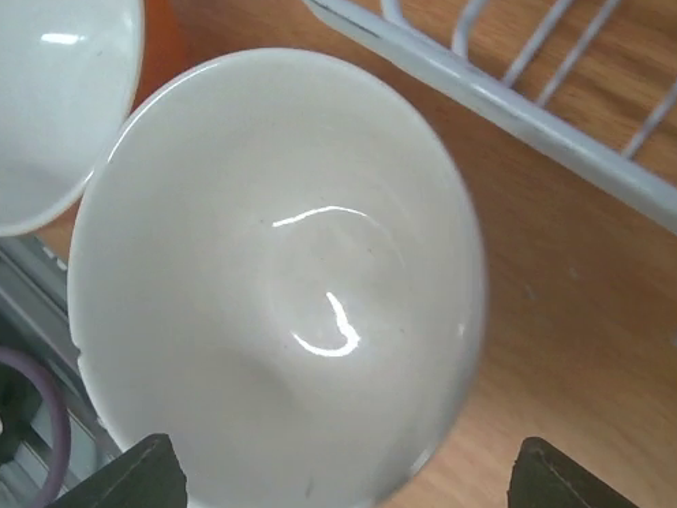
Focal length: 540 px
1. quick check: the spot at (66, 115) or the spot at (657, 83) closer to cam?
spot at (657, 83)
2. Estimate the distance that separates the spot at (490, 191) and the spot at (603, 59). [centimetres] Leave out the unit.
4.9
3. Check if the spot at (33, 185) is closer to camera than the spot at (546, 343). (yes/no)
no
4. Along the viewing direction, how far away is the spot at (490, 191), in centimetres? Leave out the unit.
16.9
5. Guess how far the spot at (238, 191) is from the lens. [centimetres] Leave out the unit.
17.2
